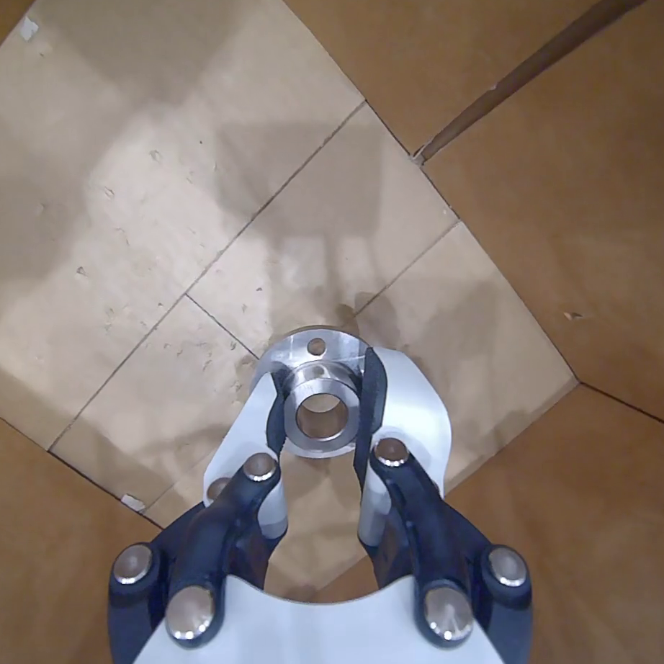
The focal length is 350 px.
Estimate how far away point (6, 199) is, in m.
0.141
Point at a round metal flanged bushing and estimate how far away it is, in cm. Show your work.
Position in the image: (318, 366)
Opposite edges: (299, 455), (315, 327)
Apparent size = sqrt((315 - 299)^2 + (455 - 327)^2) = 129 px
Actual size: about 5.0 cm
Depth = focal length * actual size / apparent size = 350 * 5.0 / 129 = 13.6 cm
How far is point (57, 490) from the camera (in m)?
0.166
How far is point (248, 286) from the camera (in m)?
0.161
